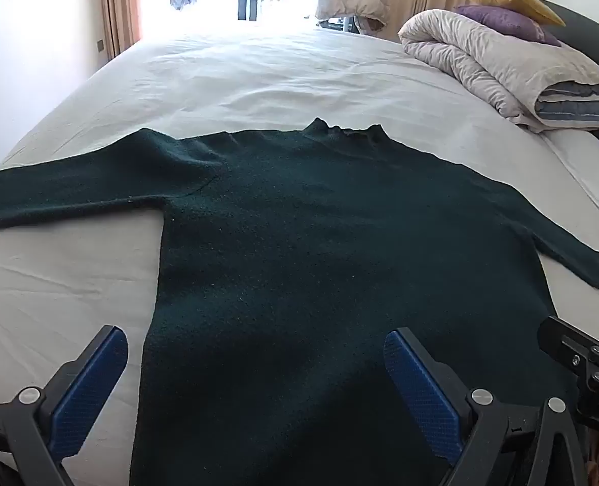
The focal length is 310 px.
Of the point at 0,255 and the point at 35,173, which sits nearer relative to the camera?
the point at 0,255

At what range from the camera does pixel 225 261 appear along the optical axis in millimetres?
279

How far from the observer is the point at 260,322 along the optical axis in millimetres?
245

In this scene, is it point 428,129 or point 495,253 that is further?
point 428,129

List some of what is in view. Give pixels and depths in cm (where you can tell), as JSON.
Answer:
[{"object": "folded grey duvet", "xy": [513, 65]}, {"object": "purple pillow", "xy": [503, 22]}, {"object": "dark green sweater", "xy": [315, 237], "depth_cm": 31.9}, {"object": "white bed", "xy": [224, 81], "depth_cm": 61.2}]

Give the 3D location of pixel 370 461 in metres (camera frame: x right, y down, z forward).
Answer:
(0.058, 0.159, 0.185)

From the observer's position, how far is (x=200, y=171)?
35.1cm

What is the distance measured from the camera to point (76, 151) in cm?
36.9

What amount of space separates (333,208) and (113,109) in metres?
0.445

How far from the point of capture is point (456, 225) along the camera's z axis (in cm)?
37.8

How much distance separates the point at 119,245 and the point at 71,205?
9.0 cm

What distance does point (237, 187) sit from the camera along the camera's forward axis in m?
0.348

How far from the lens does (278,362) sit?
22.5cm

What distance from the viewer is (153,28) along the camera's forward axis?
2249mm

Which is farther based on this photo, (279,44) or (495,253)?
(279,44)

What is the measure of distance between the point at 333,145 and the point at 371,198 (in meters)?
0.119

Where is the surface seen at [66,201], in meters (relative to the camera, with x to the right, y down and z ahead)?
(-0.272, -0.050, 0.292)

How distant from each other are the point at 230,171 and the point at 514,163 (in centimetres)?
67.0
